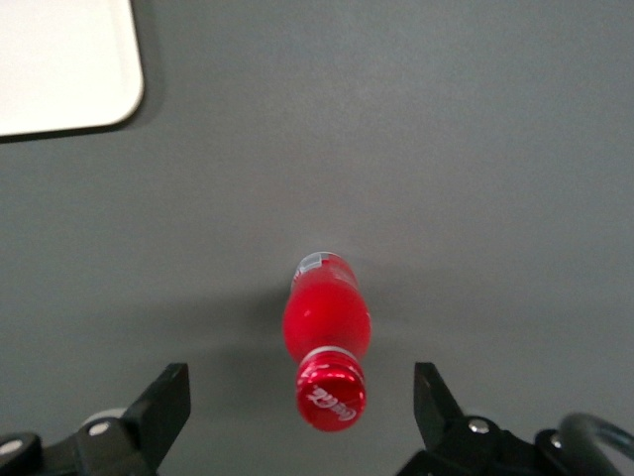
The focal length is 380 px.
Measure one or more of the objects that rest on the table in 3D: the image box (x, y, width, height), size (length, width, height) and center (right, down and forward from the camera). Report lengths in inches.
- red bottle: [282, 252, 88, 179], [1.6, 1.4, 7.2], [0.2, 1.4, 8.9] in

